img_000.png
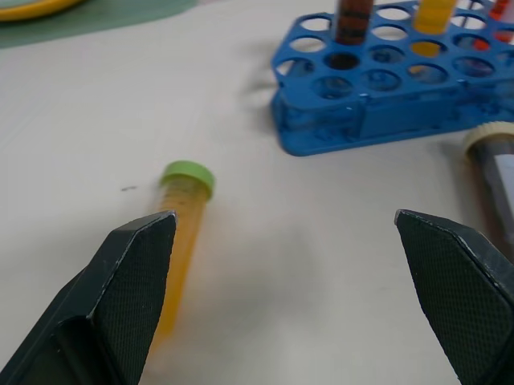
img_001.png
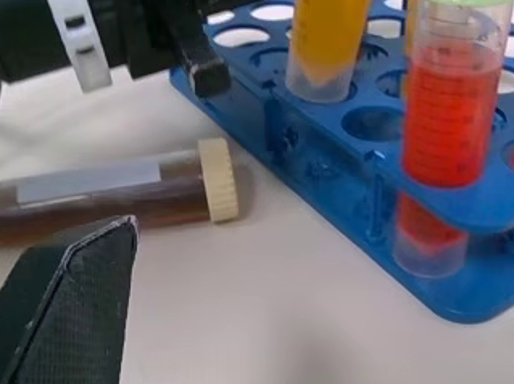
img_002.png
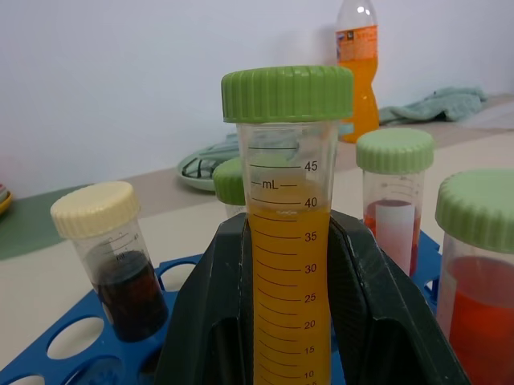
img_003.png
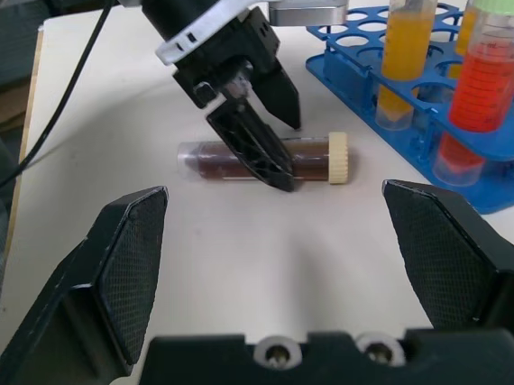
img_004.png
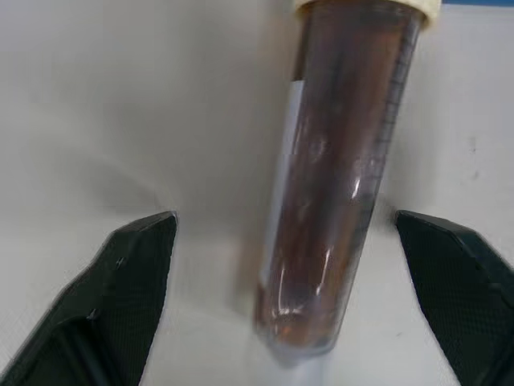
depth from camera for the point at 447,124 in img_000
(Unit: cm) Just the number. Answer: 25.4
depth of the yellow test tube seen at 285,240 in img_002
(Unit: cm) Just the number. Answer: 8.6
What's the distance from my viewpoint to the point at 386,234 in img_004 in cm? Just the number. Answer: 10.9
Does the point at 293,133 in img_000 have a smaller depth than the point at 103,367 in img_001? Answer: nope
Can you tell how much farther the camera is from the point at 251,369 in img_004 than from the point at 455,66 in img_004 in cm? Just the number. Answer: 2.5
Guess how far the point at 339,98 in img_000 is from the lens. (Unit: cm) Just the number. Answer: 22.5
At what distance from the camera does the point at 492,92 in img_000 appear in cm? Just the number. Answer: 23.6
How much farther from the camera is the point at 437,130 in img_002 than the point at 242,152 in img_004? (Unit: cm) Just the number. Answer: 44.6
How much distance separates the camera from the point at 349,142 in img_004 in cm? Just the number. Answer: 7.9
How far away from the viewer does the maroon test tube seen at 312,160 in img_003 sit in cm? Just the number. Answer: 24.3
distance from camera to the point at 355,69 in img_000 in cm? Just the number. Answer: 24.1
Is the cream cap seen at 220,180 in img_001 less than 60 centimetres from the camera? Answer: yep
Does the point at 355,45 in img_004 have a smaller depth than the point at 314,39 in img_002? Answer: yep
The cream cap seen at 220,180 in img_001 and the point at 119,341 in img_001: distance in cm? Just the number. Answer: 16.4
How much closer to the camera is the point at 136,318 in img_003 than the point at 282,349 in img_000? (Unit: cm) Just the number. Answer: 8.7
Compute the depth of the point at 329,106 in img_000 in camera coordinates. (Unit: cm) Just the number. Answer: 22.3
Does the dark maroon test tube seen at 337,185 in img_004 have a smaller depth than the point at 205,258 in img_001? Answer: yep
